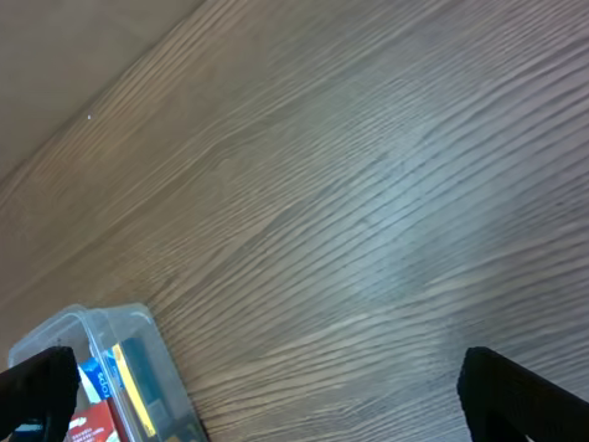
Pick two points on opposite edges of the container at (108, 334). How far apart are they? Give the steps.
Physical span ≈ 18.6 cm
Opposite edges: (50, 319), (195, 414)
Span in the image = √((195 − 50)² + (414 − 319)²) = 173 px
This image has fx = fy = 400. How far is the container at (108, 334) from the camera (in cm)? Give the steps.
Distance = focal length × physical span / span in the image = 400 × 18.6 / 173 = 43.0 cm
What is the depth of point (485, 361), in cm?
8.5
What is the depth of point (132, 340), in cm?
46.0
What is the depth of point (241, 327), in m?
0.423
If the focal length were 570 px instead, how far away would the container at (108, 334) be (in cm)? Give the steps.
Distance = focal length × physical span / span in the image = 570 × 18.6 / 173 = 61.3 cm
